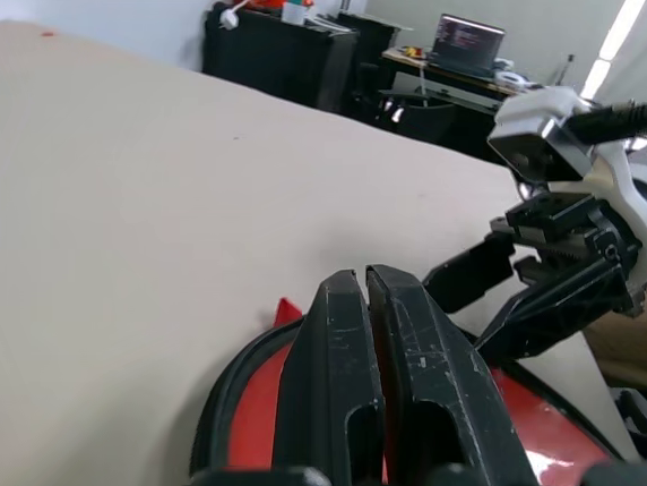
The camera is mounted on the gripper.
How far apart, point to point, are pixel x=379, y=286 and pixel x=429, y=213, in centimetres? No need to be exact.
Answer:
The distance is about 38 cm.
What is the depth value of pixel x=181, y=390, in centimetres? No need to be exact.
Answer:
I'd say 19 cm.
What is the depth value of pixel x=440, y=148, in centimetres? No need to be exact.
Answer:
68 cm.
Is pixel x=262, y=354 out past 8.5 cm from the camera? Write 1 for yes and 0 for no.
Answer:
1
